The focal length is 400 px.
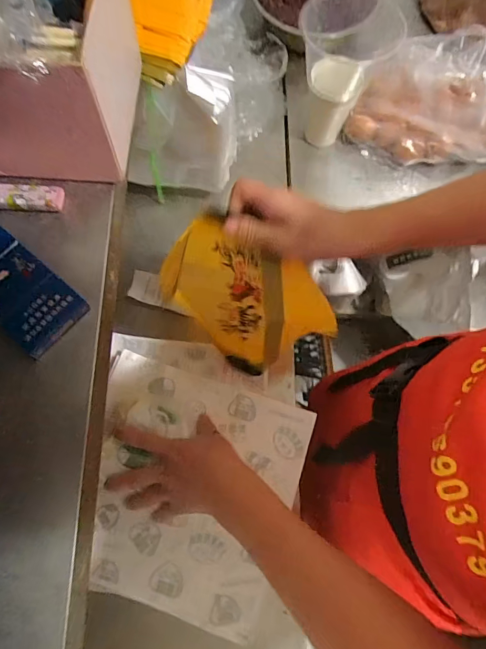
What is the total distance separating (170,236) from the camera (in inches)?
29.33

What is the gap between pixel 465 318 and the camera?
35.05 inches

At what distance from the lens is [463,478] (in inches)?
11.56

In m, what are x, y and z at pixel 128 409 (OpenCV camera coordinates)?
(-0.142, 0.106, 0.479)

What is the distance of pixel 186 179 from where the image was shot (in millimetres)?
629

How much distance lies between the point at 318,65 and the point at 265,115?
13.5 cm

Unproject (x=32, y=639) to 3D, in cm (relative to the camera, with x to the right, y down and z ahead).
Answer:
(-13.1, 19.6, 23.1)

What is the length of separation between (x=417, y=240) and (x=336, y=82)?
38.3 cm

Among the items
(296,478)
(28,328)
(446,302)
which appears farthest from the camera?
(446,302)

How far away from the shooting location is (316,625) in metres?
0.30

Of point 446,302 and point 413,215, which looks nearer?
point 413,215

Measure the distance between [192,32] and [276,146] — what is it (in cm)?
38.3

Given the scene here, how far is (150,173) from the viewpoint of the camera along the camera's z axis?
2.012ft

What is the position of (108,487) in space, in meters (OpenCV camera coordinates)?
(-0.161, 0.195, 0.458)

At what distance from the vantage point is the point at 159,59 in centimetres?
37.9

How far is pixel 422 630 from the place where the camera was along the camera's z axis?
0.29 meters

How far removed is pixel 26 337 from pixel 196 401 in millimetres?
287

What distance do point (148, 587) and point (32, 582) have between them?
0.835 ft

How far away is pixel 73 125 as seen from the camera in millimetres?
285

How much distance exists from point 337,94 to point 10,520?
695 millimetres

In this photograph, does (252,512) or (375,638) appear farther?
(252,512)

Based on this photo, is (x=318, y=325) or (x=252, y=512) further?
(x=318, y=325)

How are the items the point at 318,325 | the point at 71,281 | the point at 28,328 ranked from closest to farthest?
the point at 28,328
the point at 71,281
the point at 318,325
